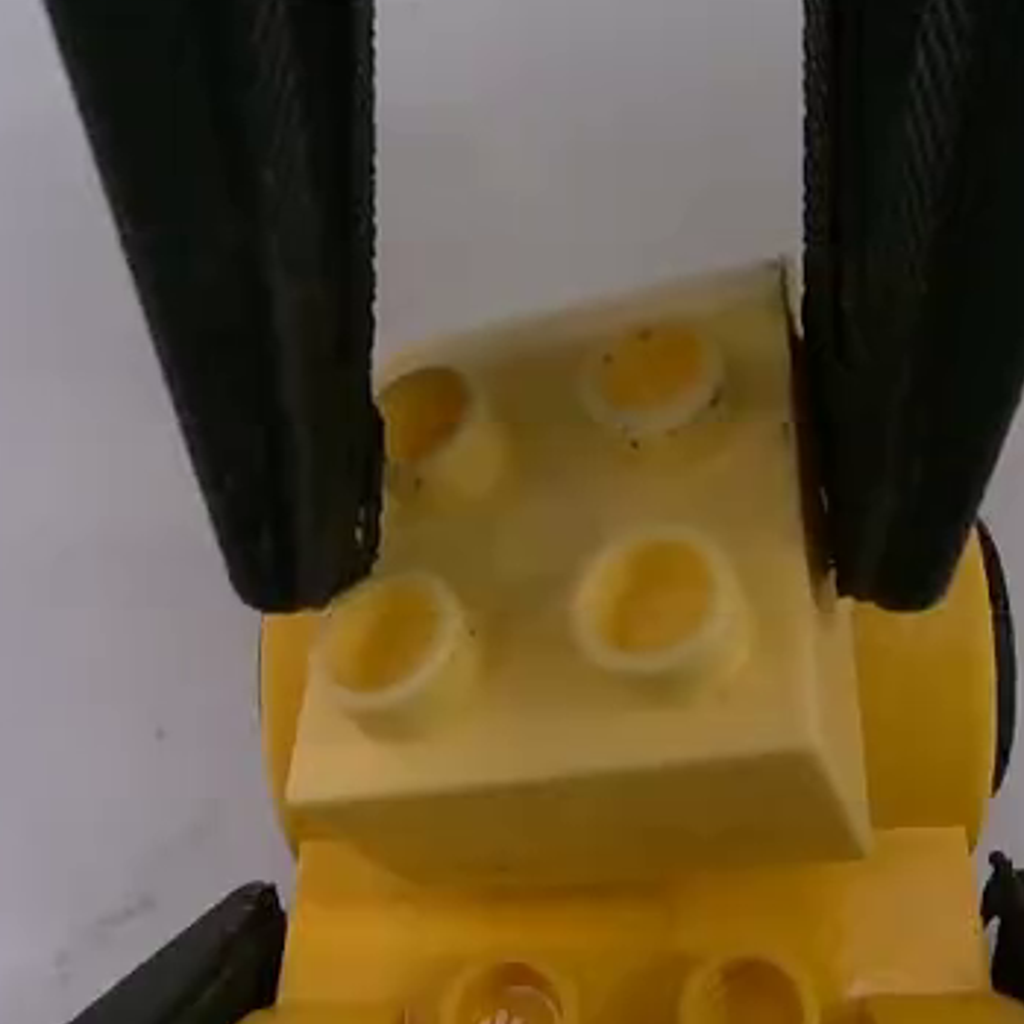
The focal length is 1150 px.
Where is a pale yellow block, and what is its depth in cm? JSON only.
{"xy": [526, 752], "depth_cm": 6.8}
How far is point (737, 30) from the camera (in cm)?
18.5
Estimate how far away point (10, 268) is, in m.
0.157
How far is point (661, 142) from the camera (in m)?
0.169
